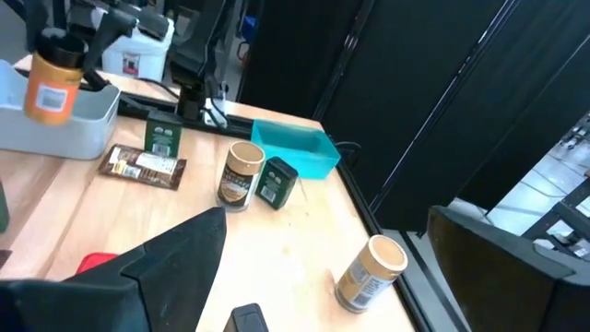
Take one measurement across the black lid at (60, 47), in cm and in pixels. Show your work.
Physical span ≈ 4.0 cm
Edge pixels: (53, 64), (68, 33)
Span in the image = √((68 − 53)² + (64 − 33)²) = 34 px
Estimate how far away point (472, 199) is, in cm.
266.4
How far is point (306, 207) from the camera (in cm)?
59.0
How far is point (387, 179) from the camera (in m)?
1.70
